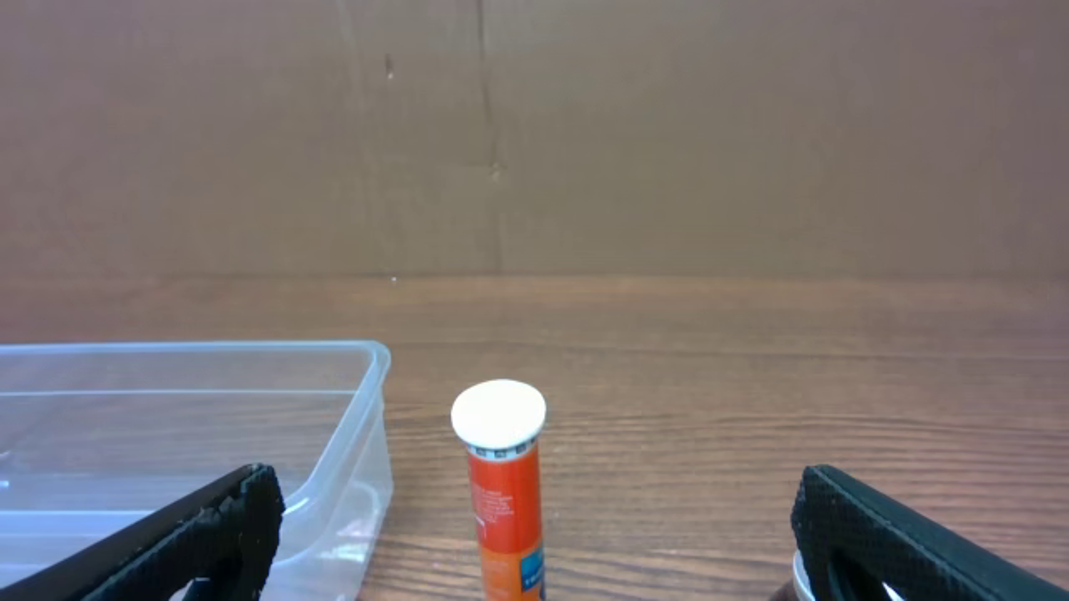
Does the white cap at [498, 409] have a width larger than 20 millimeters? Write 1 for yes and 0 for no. 1
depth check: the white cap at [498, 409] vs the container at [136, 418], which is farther container
